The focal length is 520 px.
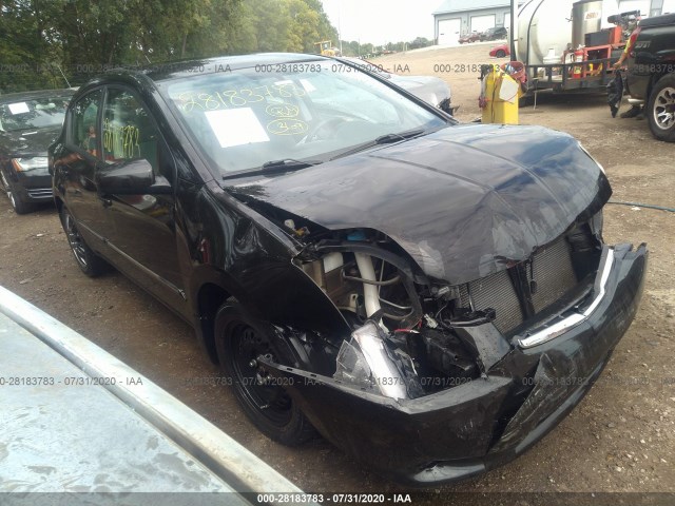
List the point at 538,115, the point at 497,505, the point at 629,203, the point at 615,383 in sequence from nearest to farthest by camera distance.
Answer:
1. the point at 497,505
2. the point at 615,383
3. the point at 629,203
4. the point at 538,115

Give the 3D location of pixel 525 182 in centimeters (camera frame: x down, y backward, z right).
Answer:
(-30, -225, 81)

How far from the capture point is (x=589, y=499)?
7.12 feet

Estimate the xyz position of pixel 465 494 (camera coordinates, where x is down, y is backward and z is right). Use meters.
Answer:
(1.04, -2.26, 0.55)

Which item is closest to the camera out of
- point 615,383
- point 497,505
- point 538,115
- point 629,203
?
point 497,505

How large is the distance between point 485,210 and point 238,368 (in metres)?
1.54

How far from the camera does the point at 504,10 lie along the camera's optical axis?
62.6 m

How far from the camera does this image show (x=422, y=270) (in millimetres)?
1902

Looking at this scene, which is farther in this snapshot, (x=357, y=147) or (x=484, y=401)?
(x=357, y=147)

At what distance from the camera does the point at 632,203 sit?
4.95m

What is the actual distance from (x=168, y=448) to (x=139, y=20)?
16299mm

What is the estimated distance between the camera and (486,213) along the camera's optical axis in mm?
2053

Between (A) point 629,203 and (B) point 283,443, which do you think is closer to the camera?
(B) point 283,443

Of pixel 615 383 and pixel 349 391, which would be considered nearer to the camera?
pixel 349 391

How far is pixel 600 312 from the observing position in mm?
2219

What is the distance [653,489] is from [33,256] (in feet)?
20.1

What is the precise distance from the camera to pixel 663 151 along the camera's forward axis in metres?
6.88

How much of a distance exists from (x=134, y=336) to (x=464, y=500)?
2.67 meters

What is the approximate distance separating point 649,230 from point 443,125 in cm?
245

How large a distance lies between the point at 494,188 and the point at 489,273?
0.42 m

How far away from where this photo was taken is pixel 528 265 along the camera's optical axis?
235 centimetres

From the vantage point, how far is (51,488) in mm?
1229

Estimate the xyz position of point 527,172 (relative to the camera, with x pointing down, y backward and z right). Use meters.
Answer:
(-0.36, -2.32, 0.84)
